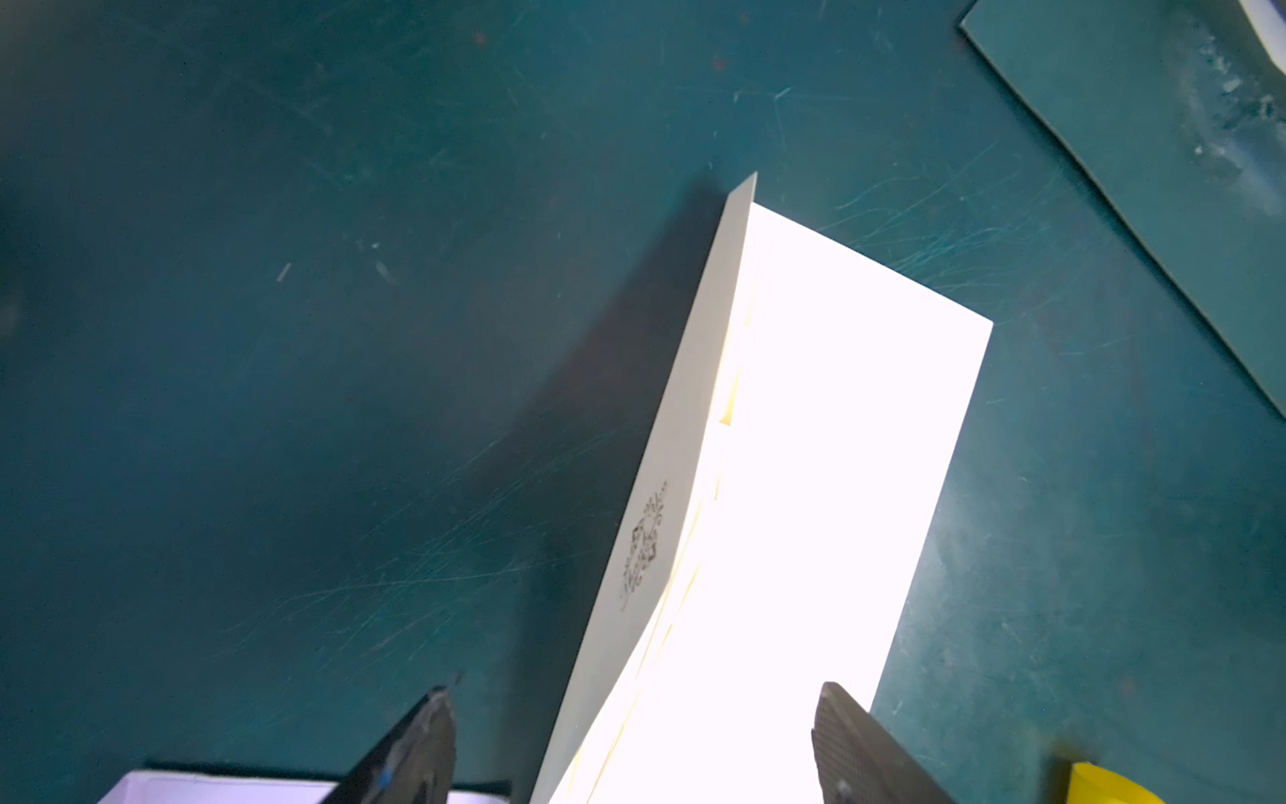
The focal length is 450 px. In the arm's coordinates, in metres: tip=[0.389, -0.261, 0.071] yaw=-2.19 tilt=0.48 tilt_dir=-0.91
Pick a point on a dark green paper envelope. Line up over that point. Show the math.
Dark green paper envelope: pixel (1149, 82)
Going straight down, the gripper lands at: (614, 603)
Gap right in the image ≈ 0.217 m
Gap up in the image ≈ 0.182 m
Image right, in the arm's axes = (cos(yaw), sin(yaw)) = (cos(-2.19), sin(-2.19)) = (-0.580, -0.814)
Image up, in the arm's axes = (-sin(yaw), cos(yaw)) = (0.814, -0.580)
Move = gap right · image right + gap up · image up = 0.217 · (-0.580, -0.814) + 0.182 · (0.814, -0.580) = (0.022, -0.282) m
New position = tip + move = (0.389, -0.261) + (0.022, -0.282) = (0.411, -0.543) m
Length of the move = √(0.022² + (-0.282)²) = 0.283 m
Lined up already (within 0.02 m)? 0.283 ≥ 0.02, so no
